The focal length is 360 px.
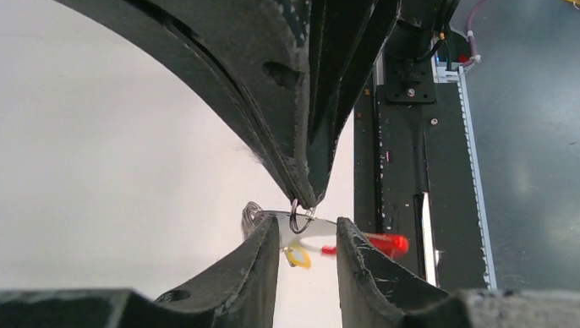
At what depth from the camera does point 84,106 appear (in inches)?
21.91

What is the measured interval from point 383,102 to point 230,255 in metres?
0.46

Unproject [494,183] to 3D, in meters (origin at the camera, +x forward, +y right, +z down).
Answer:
(0.451, 0.263, 0.025)

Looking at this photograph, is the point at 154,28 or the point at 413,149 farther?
the point at 413,149

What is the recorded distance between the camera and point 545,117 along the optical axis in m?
0.49

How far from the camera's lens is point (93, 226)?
472 mm

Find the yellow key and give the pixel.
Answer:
(297, 257)

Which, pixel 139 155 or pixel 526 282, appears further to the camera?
pixel 139 155

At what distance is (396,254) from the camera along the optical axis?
40.7 cm

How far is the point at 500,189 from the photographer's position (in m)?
0.45

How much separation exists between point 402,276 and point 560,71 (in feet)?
1.97

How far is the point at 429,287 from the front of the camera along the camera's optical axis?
7.6 cm

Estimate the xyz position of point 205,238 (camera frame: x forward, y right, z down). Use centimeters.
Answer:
(45.3, -10.5, 9.3)

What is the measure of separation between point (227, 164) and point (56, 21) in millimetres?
416

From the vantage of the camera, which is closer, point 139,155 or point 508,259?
point 508,259

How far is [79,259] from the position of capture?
454 mm

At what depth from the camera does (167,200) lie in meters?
0.48

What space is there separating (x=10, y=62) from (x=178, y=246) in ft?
1.42
